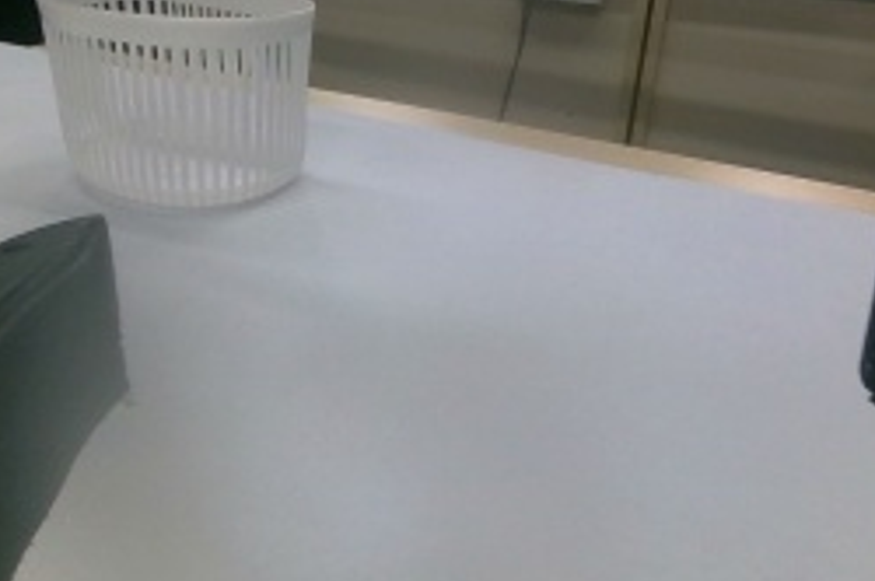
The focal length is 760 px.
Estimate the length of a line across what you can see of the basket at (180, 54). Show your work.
True size ≈ 12.7 cm
Opposite edges: (52, 81), (310, 31)
Size in pixels = √((310 - 52)² + (81 - 31)²) = 263 px
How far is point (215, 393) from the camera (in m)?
0.247
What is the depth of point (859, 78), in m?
1.380
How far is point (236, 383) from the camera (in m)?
0.252
